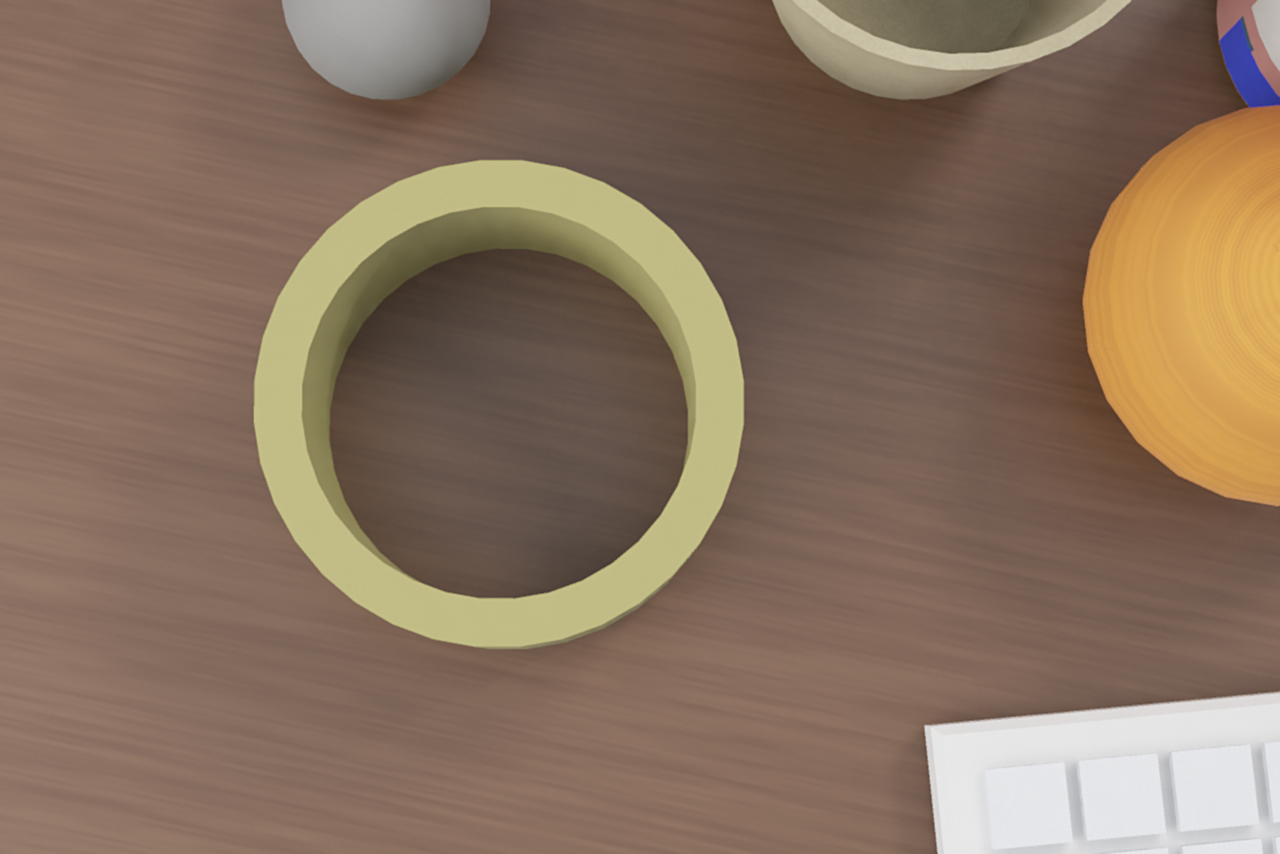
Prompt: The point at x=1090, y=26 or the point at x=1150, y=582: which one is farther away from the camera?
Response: point at x=1150, y=582

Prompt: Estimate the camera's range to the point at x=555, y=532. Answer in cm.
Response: 52.3

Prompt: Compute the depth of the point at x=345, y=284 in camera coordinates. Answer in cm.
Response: 48.2

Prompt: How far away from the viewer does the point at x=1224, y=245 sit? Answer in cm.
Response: 46.1

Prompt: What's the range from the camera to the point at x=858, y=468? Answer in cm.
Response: 52.5

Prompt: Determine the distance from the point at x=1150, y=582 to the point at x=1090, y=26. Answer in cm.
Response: 12.9

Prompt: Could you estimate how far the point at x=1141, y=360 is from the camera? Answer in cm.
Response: 47.4

